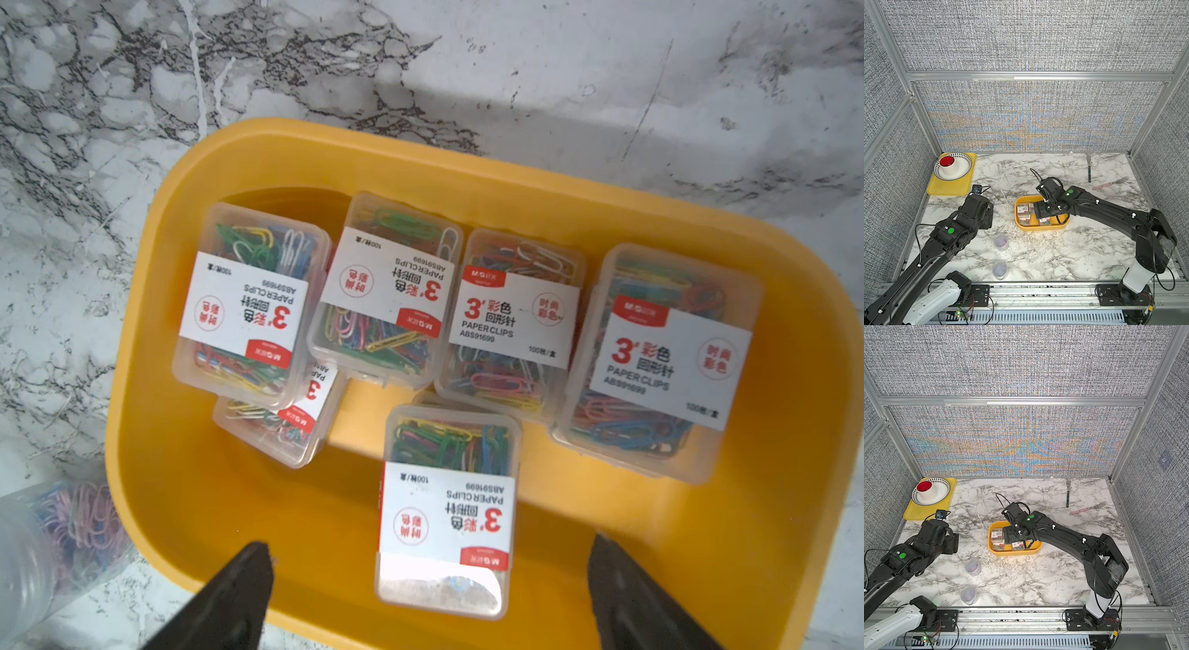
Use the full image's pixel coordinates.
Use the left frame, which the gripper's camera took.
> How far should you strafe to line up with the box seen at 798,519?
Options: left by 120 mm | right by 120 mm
right by 120 mm
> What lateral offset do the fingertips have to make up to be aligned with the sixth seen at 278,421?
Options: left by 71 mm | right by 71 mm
left by 71 mm
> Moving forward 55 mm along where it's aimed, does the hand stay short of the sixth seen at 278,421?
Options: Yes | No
Yes
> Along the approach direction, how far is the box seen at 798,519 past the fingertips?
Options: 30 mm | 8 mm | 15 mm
30 mm
